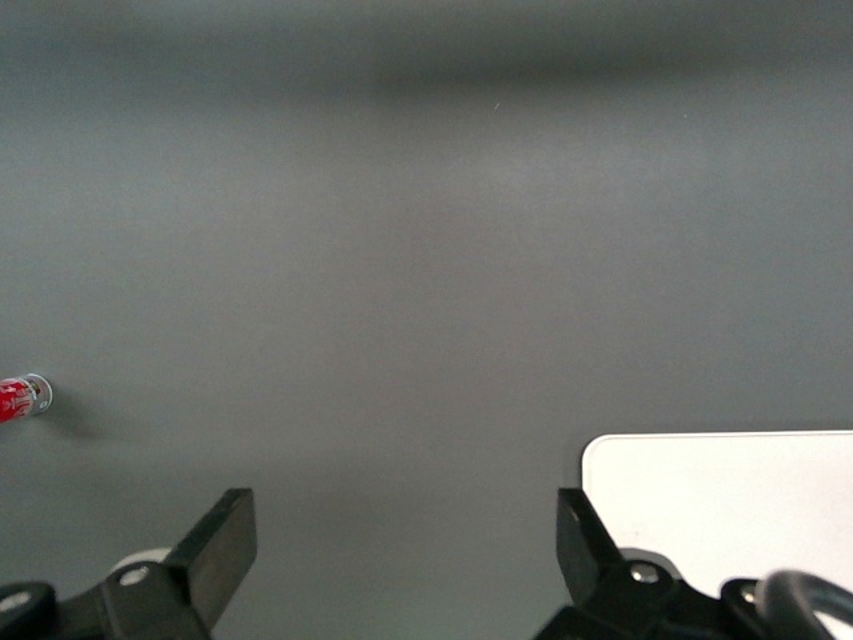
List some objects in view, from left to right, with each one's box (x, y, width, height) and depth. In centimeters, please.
- red soda can: [0, 373, 53, 50]; 62.8 cm
- white rectangular board: [581, 431, 272, 166]; 62.0 cm

